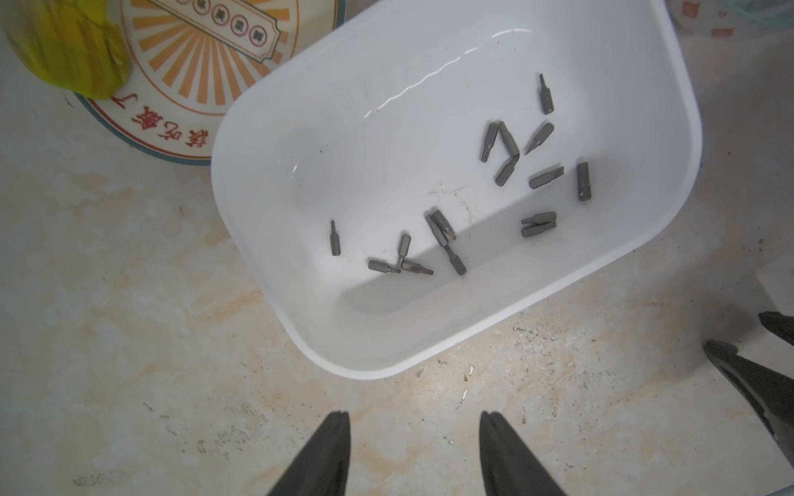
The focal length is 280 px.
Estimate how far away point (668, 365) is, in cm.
22.1
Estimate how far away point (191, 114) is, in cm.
19.8
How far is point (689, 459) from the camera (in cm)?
23.2
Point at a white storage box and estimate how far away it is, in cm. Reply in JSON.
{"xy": [365, 150], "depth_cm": 20.1}
